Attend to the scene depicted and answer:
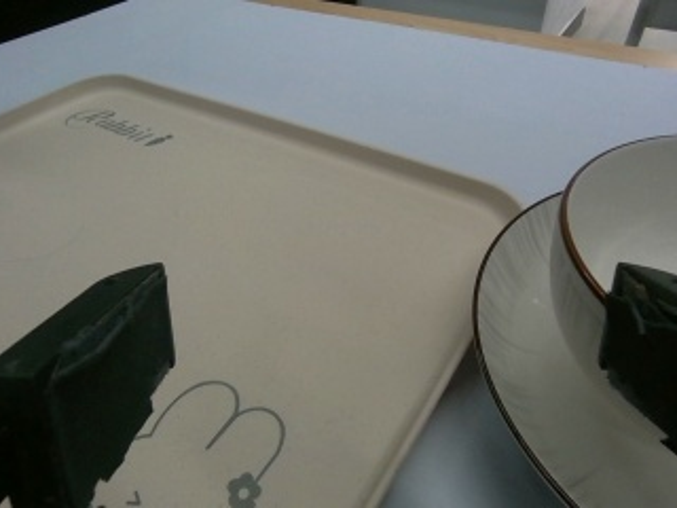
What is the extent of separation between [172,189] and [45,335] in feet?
0.752

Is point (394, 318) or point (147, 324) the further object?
point (394, 318)

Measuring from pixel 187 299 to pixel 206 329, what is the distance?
0.072ft

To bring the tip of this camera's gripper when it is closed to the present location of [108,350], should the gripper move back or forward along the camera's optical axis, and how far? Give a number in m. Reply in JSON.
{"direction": "back", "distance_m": 0.041}

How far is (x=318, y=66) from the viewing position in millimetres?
408

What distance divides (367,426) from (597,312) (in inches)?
3.54

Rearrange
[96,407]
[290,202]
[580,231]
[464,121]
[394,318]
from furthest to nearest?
[464,121] → [290,202] → [394,318] → [580,231] → [96,407]

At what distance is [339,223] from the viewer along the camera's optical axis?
0.249 m

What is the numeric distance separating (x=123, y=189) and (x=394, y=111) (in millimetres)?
194

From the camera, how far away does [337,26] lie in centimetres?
48.0

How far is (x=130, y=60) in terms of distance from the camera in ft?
1.447

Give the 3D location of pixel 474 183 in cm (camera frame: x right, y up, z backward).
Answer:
(7.5, 3.9, -25.2)

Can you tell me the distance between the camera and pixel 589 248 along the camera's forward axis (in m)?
0.172

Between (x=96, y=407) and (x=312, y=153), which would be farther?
(x=312, y=153)

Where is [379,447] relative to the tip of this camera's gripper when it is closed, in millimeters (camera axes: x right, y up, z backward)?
(4, -62, -50)

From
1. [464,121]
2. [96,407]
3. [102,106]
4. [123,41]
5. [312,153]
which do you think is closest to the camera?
[96,407]

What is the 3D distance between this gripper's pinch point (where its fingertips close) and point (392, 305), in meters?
0.097

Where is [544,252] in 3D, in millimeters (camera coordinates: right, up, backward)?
(89, 0, -197)

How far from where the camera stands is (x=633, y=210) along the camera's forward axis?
0.171 m

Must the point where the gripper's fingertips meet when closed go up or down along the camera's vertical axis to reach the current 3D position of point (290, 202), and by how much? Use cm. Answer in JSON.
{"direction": "up", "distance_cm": 3.6}

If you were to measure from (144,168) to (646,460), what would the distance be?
0.300 m

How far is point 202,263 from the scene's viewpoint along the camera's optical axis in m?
0.234

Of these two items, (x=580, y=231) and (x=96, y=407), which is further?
(x=580, y=231)

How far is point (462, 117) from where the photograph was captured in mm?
327

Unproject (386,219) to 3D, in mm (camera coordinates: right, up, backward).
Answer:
(26, 19, -249)

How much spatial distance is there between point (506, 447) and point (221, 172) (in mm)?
222

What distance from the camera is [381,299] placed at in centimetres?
21.0
